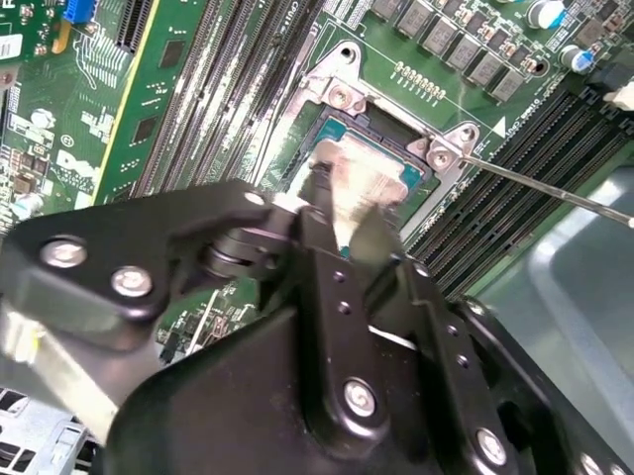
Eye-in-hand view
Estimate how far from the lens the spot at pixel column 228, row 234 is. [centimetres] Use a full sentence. From where the picture was taken, the spot at pixel column 228, row 234 is about 10.1 cm away.
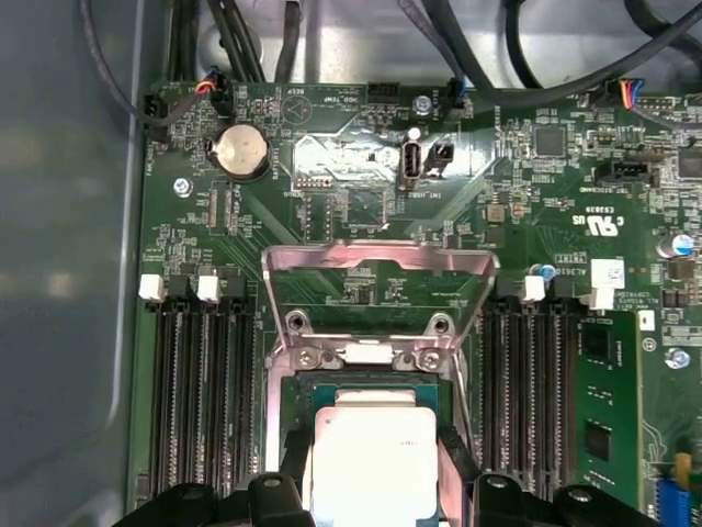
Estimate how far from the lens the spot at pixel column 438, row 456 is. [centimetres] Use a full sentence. From where the picture was taken, the spot at pixel column 438, row 456 is about 14.6 cm away.
